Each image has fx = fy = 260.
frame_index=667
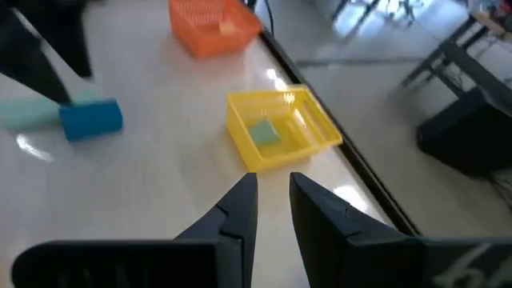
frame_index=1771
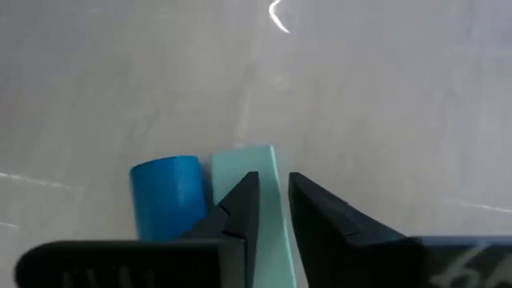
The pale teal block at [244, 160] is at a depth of 0.107 m.
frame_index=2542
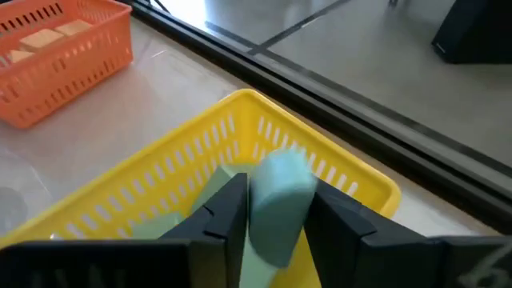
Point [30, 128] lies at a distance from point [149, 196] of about 0.165 m.
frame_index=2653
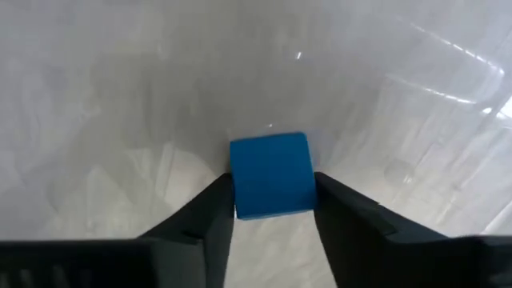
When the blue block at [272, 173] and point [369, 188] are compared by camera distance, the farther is point [369, 188].
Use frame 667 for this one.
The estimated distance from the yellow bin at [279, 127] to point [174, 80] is 0.185 m.
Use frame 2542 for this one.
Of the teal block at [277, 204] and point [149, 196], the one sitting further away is point [149, 196].
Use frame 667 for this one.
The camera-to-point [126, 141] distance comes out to 0.324 m.
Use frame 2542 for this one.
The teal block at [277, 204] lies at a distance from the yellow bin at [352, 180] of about 0.073 m.
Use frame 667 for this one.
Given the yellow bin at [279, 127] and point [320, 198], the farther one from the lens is the yellow bin at [279, 127].
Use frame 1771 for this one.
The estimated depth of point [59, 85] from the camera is 0.138 m.
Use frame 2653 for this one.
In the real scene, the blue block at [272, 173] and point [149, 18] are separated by 0.065 m, point to point.
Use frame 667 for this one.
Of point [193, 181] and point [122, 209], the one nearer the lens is point [122, 209].
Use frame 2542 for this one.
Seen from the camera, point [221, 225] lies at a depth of 0.064 m.
